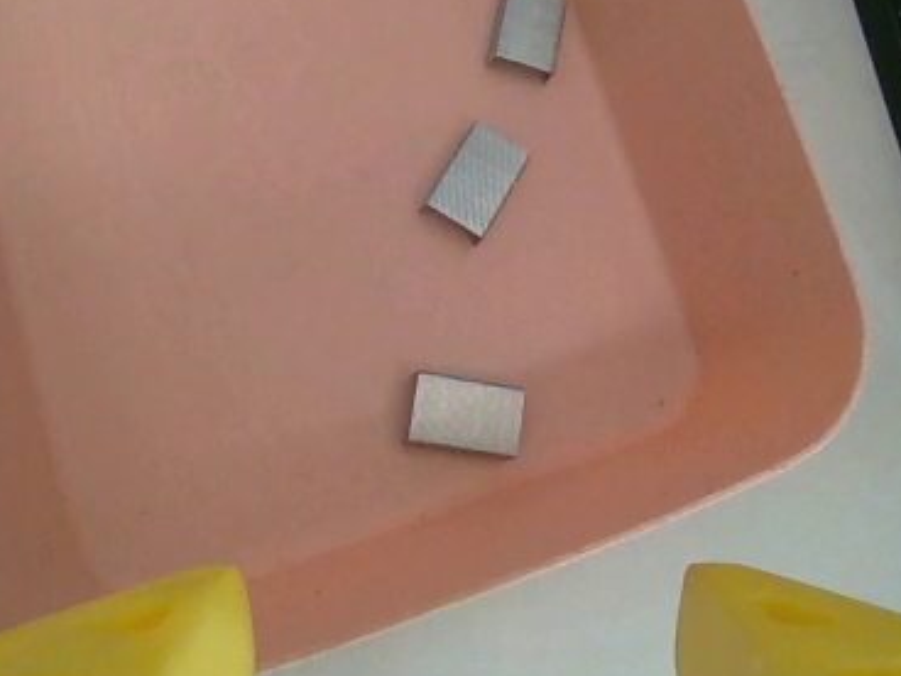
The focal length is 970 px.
[INFO] claw alignment to the matte salmon-pink box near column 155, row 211: 2.1 in left, 0.2 in up
[INFO] the matte salmon-pink box depth along approach from the gripper tips: 3.4 in
